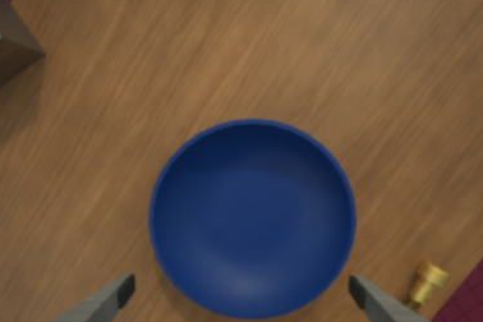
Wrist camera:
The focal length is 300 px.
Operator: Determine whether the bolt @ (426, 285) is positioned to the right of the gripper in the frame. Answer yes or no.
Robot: Yes.
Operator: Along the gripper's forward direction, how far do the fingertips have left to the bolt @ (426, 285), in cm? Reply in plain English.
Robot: To be level with the bolt @ (426, 285), the gripper must still advance 6.7cm.
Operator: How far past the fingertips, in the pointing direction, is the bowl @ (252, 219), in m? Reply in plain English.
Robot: The forward distance from the fingertips along the gripper's axis to the bowl @ (252, 219) is 0.079m.
